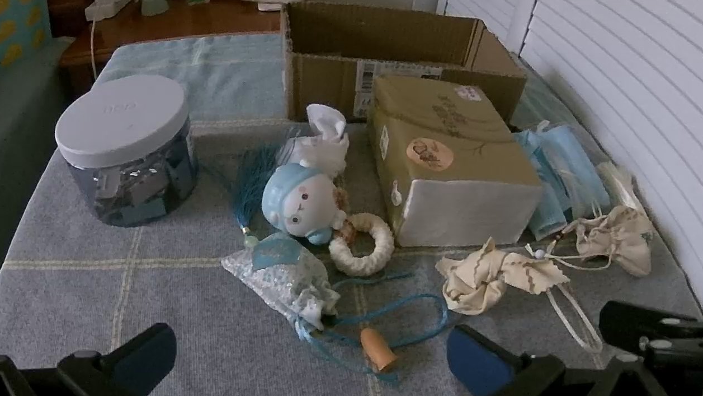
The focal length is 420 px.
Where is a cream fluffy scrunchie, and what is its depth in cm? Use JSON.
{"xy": [352, 266], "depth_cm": 24.7}
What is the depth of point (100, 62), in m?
0.61
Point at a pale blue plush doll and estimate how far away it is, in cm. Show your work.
Pixel: (296, 200)
Opposite edges: (265, 186), (344, 218)
Span in the image = √((344 − 265)² + (218 − 186)²) = 85 px
Real span ≈ 5.2 cm
Depth = focal length × real span ÷ span in the image = 420 × 5.2 ÷ 85 = 25.7 cm
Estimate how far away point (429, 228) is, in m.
0.26
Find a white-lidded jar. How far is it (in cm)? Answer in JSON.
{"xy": [122, 139], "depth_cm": 23.4}
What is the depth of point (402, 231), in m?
0.26
